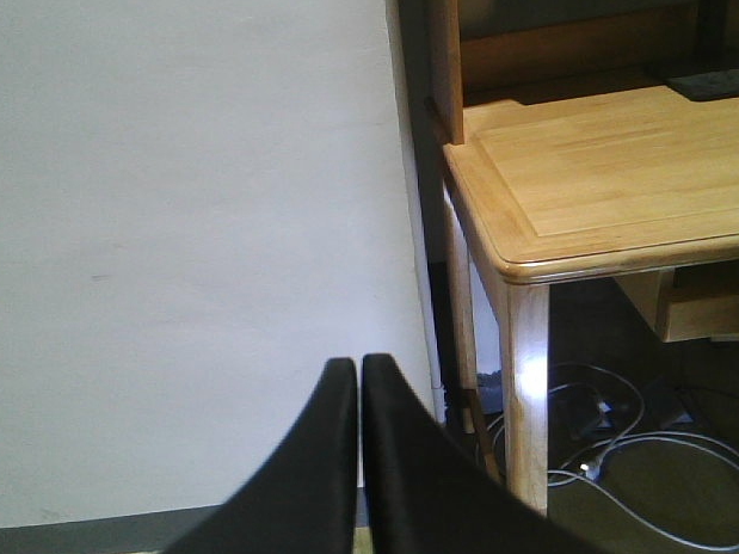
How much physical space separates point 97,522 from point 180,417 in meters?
0.32

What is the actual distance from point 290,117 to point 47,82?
0.943ft

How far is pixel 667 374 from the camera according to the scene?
1379 millimetres

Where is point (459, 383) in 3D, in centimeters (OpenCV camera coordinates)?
(18.6, 22.2, 125.7)

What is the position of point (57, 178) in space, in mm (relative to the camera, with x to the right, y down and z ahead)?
(-400, -127, 754)

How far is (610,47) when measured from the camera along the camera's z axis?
0.90 meters

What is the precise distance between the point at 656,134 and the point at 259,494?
723 mm

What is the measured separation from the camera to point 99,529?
112.1 centimetres

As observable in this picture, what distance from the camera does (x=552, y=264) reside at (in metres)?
0.50

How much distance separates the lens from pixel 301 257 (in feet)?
2.71

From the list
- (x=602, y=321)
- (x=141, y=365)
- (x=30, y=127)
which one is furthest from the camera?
(x=602, y=321)

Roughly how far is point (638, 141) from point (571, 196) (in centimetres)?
15.1

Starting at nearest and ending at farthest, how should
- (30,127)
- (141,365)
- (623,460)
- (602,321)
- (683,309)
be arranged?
1. (683,309)
2. (30,127)
3. (141,365)
4. (623,460)
5. (602,321)

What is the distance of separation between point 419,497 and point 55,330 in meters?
0.94

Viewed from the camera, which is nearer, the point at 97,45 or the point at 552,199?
the point at 552,199

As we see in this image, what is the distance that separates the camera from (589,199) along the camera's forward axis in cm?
57.8

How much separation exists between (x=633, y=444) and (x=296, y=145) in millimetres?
947

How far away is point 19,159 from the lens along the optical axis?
2.419ft

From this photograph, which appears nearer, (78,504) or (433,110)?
(433,110)

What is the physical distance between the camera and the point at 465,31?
90.9 centimetres

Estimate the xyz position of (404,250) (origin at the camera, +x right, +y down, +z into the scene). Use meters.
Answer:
(0.048, -0.038, 0.828)

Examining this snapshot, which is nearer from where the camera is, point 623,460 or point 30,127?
point 30,127

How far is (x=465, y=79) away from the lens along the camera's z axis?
91.9 cm
